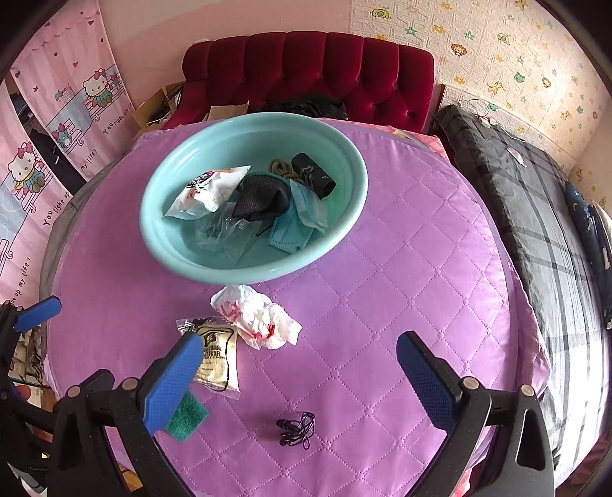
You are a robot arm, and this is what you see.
> Tell me the distance from the camera to point (323, 216).
A) 28.2 cm
B) 15.9 cm
A
> Depth to point (405, 105), please.
A) 50.3 cm
B) 85.5 cm
C) 145.4 cm
B
> Give the depth of point (326, 461) relative to the camera.
A) 19.0 cm
B) 10.0 cm
C) 5.3 cm
A
> What's the depth of point (480, 144) in this frame?
A) 240.2 cm
B) 73.8 cm
C) 133.2 cm
D) 433.2 cm
B
